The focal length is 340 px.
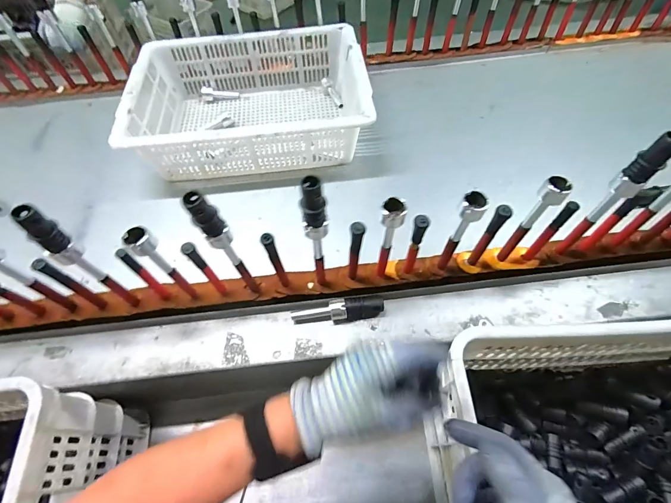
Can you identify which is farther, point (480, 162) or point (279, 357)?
point (480, 162)

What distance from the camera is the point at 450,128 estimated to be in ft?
2.804

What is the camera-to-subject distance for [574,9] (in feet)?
3.102

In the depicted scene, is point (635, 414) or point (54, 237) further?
point (635, 414)

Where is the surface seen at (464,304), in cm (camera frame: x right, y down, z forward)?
(21.7, 9.0, 57.9)

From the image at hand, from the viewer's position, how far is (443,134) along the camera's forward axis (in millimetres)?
840

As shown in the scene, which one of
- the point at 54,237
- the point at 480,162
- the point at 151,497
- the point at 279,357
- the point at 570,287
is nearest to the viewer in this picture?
the point at 151,497

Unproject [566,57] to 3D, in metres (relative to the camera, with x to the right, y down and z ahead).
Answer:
(0.643, -0.540, 0.959)

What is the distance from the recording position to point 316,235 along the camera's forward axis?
1.479ft

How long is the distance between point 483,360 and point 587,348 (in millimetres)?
146

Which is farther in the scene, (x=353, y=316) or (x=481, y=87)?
(x=481, y=87)

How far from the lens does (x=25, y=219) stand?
37.8cm

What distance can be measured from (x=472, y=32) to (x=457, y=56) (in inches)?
2.58

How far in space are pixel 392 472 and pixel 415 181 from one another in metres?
0.585

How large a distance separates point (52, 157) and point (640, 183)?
1.203 meters

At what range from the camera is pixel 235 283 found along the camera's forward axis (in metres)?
0.596

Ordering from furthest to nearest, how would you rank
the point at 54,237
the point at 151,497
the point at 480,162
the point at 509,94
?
1. the point at 509,94
2. the point at 480,162
3. the point at 54,237
4. the point at 151,497

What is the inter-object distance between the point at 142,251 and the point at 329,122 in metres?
0.412

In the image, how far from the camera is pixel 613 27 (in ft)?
3.296

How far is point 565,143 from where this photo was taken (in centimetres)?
77.1

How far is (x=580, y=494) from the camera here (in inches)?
21.23

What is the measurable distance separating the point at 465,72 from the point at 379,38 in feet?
0.830

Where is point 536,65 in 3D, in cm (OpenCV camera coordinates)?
(54.9, -50.7, 93.8)
